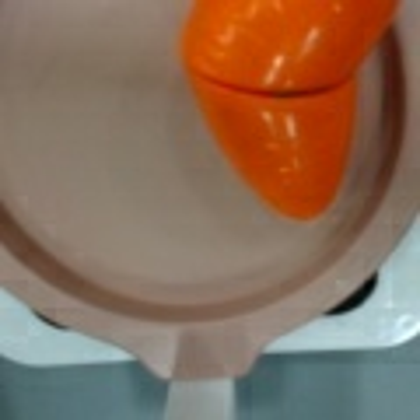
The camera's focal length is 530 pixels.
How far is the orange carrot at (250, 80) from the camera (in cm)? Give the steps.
Actual size: about 3.7 cm
Edge pixels: (182, 59), (356, 113)
Size in the image = sqrt((356 - 182)^2 + (113 - 59)^2) = 182 px
Depth = focal length * actual size / size in the image = 530 * 3.7 / 182 = 10.8 cm
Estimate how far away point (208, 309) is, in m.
0.157
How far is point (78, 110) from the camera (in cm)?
13.7
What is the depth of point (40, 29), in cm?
12.9
